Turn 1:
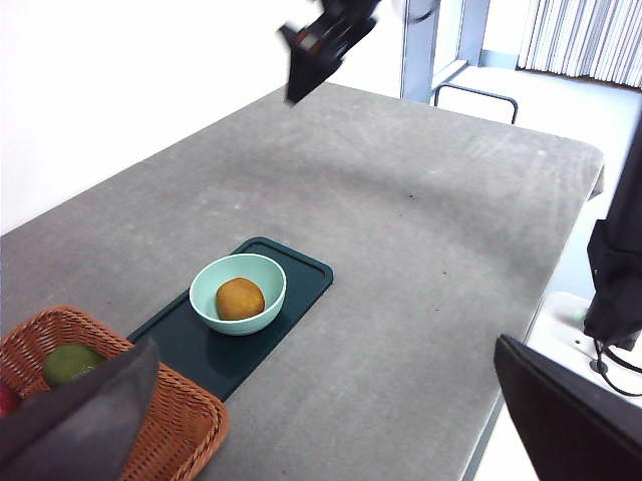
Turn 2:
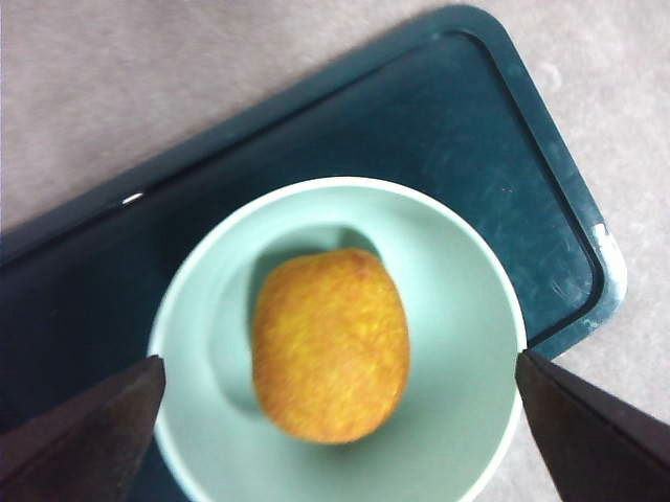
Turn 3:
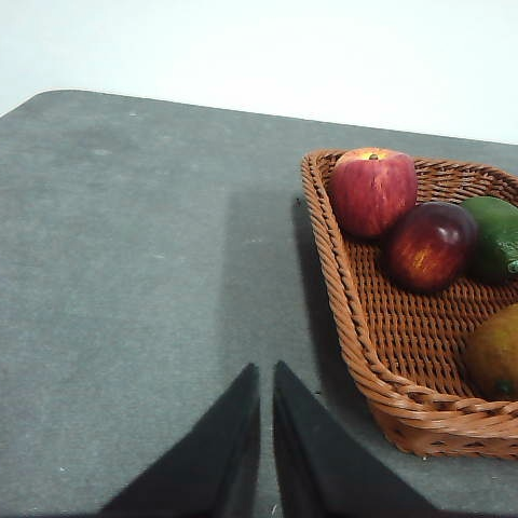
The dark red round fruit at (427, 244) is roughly 0.069 meters across.
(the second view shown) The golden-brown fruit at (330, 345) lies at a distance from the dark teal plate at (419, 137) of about 0.109 meters.
